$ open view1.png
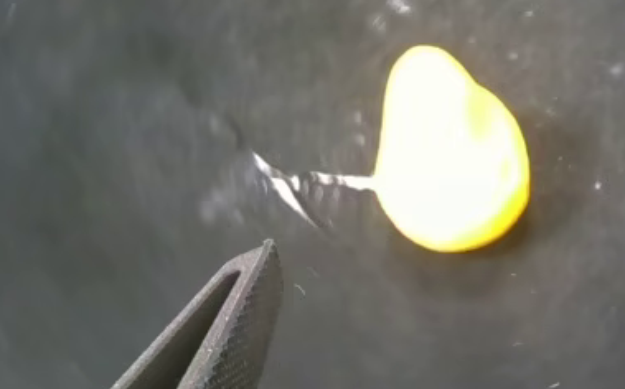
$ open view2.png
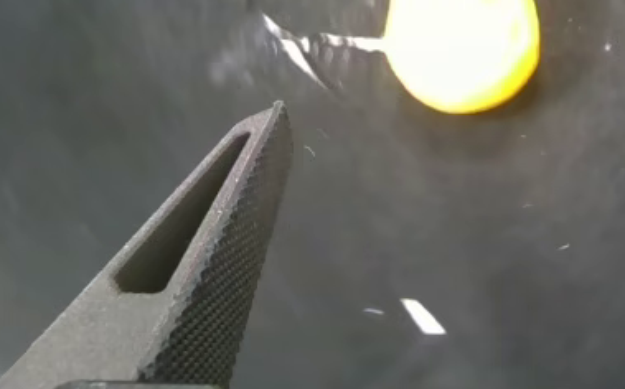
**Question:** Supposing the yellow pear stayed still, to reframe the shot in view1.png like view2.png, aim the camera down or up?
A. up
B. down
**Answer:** B.

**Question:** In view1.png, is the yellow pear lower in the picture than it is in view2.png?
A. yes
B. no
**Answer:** A.

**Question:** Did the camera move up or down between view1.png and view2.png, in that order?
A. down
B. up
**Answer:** A.

